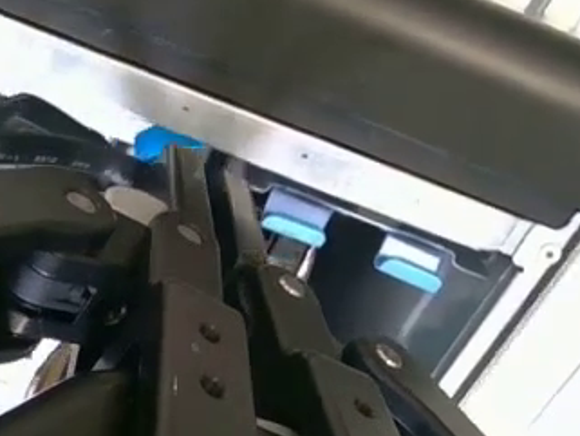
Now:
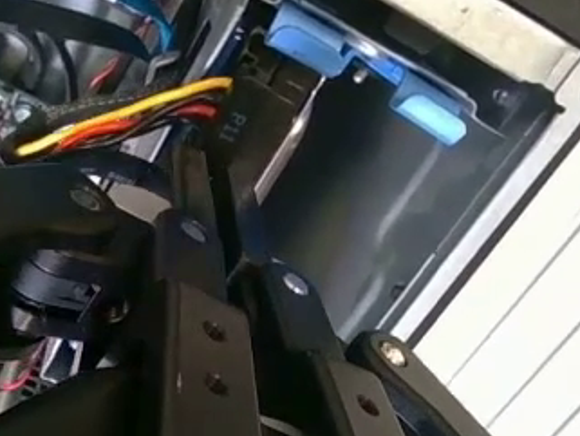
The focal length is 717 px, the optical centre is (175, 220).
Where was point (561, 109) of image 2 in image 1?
[520, 268]
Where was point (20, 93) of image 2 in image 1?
hidden
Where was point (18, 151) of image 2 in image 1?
hidden
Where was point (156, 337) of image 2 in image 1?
on the gripper
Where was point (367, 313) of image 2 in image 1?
hidden
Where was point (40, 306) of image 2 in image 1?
on the gripper
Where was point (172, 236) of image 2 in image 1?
on the gripper
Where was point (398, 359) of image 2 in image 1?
on the gripper
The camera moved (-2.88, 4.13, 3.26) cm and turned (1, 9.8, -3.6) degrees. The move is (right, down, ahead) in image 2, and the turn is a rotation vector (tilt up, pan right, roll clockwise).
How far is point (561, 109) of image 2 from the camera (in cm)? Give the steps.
Same point in image 1: (520, 268)
Lens distortion: small
Without the rotation = (520, 268) rotated by (-1, -9.8, 3.6) degrees = (376, 294)
Shift in x = 376 - 561 = -185 px
Pixels from centre = 376 - 175 = 201 px
Depth = (focal length * move right - pixels from centre * move ahead) / shift = (717 * (-2.88) - 201 * 3.26) / (-185) = (-2064.96 - 655.26) / (-185) = -2720.22 / (-185) = 14.7 cm
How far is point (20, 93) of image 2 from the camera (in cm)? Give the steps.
Same point in image 1: hidden, so can't triangulate
Depth by eye: about 29.0 cm
